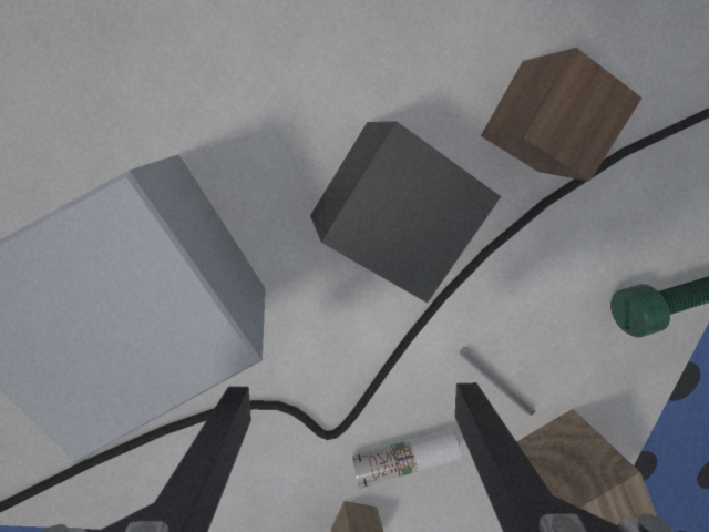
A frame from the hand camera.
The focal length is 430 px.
Query: More than 40 cm between the camera and the point at column 17, row 529?
A) No B) Yes
Result: A
Query: Give me the range from the camera to the battery at column 406, row 458.
A) 40.1 cm B) 19.9 cm
Result: B
Query: Estimate the camera's range to the cube at column 562, row 114.
A) 30.8 cm B) 6.5 cm C) 14.1 cm
Result: C
Query: Ranking the block at column 401, row 208 and the bolt at column 655, row 307 by distance from the camera, which comes out farther?
A) the block B) the bolt
Result: B
Query: How far is the point at column 473, row 163 from where the picture was taken?
A) 17.4 cm B) 9.7 cm C) 5.4 cm
Result: A
Query: The bolt at column 655, row 307 and the battery at column 406, row 458: distance?
A) 4.2 cm B) 6.1 cm C) 8.9 cm D) 12.9 cm
Result: D
Query: Check which of the point at column 445, row 461 and the point at column 571, row 85 is farther from the camera.
A) the point at column 571, row 85 B) the point at column 445, row 461
Result: B
Query: For this image, determine the depth of the point at column 482, row 237.
A) 26.6 cm B) 18.5 cm
Result: B
